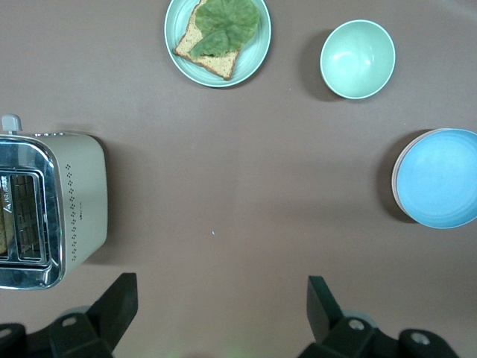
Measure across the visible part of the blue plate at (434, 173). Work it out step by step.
True size ≈ 19.9 cm
Edges: (434, 130), (434, 227)
Size in pixels = 227 - 130 = 97 px
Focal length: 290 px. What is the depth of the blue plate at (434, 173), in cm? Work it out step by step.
Distance from the camera = focal length × true size / size in pixels = 290 × 19.9 / 97 = 59.5 cm
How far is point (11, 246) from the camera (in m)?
0.459
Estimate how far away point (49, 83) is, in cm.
57.3
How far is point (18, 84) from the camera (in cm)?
57.3
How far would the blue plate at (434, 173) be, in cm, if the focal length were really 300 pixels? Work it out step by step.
Distance from the camera = focal length × true size / size in pixels = 300 × 19.9 / 97 = 61.5 cm
